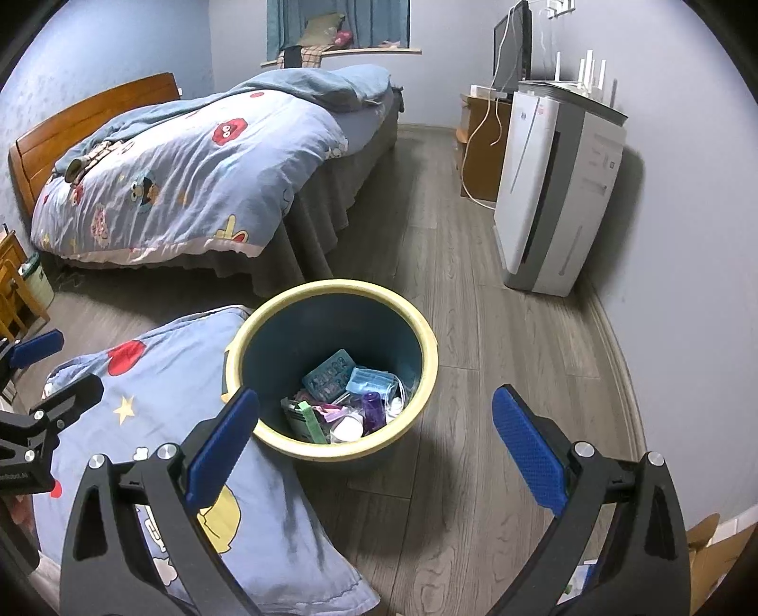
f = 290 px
**Question:** If you packed items into a bag while scanning the picture left to right, would the face mask go in after the white air purifier?
**Answer:** No.

**Question:** If a banner gradually covered the image from the top down, which of the face mask or the white air purifier would be hidden first?
**Answer:** The white air purifier.

**Question:** A guess about which side of the white air purifier the face mask is on turned out incorrect. Which side was guessed, left or right?
**Answer:** Right.

